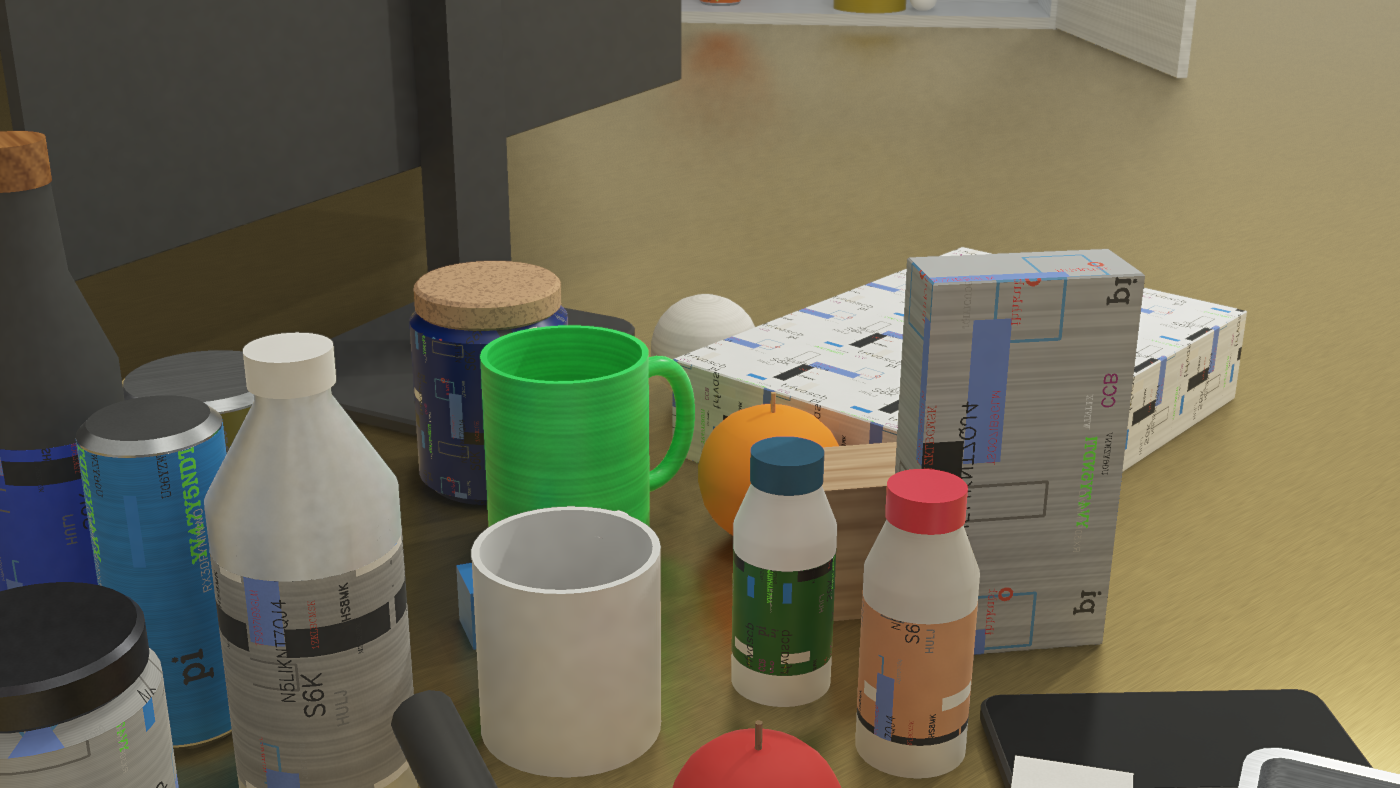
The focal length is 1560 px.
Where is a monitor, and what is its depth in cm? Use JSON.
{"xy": [312, 123], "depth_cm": 86.1}
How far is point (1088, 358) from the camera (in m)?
0.646
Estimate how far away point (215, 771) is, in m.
0.609
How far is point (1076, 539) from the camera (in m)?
0.678
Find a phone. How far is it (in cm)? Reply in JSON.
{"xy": [1163, 732], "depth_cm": 62.3}
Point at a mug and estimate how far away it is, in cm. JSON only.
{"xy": [568, 645], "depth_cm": 58.5}
